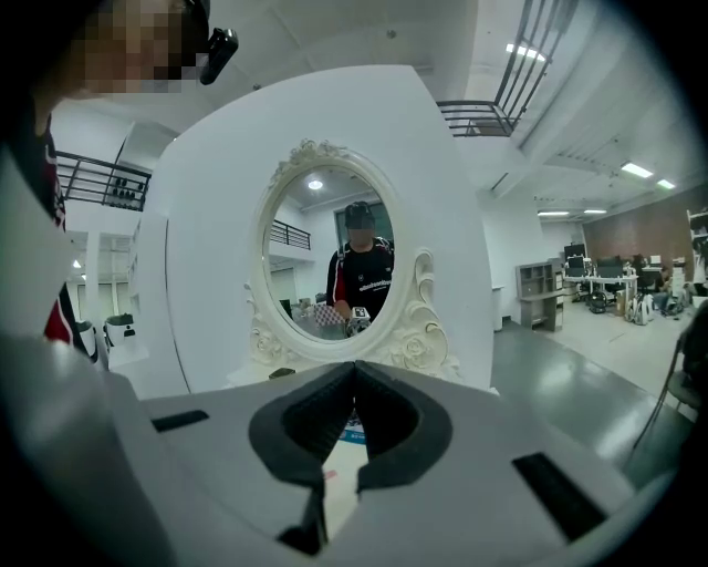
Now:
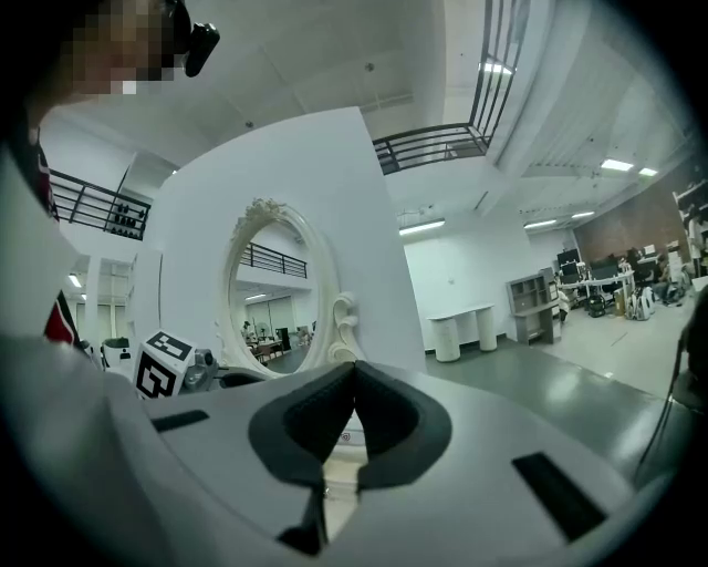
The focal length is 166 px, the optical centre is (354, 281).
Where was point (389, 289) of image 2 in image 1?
[466, 247]
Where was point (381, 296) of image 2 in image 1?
[457, 253]
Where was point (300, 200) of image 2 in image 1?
[362, 147]
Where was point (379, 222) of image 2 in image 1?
[454, 179]
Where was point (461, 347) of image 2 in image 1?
hidden
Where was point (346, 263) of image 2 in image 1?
[422, 216]
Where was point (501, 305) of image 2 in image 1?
[509, 287]
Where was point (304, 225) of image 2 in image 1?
[374, 171]
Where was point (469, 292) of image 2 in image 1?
hidden
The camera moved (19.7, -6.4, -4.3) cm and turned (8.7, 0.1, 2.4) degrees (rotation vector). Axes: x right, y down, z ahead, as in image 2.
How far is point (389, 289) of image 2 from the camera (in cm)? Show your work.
Match in image 1: (466, 247)
Lens distortion: too large to triangulate
Depth ≈ 44.5 cm
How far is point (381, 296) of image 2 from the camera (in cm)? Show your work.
Match in image 1: (457, 253)
Lens distortion: too large to triangulate
Depth ≈ 44.8 cm
